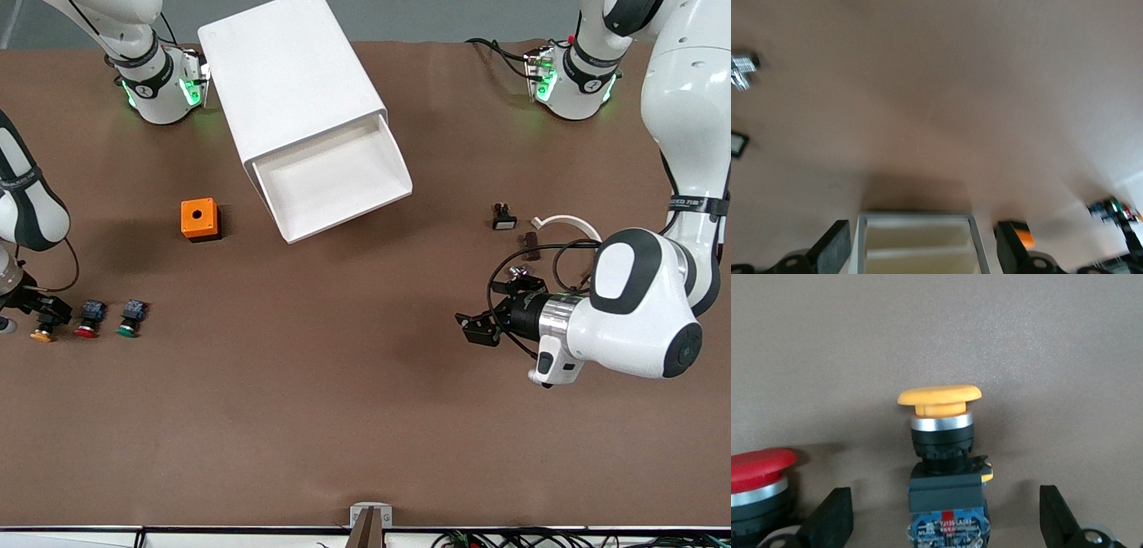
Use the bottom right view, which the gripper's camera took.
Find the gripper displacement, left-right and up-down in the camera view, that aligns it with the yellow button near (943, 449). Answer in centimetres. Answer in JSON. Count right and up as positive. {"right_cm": 0, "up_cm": 3}
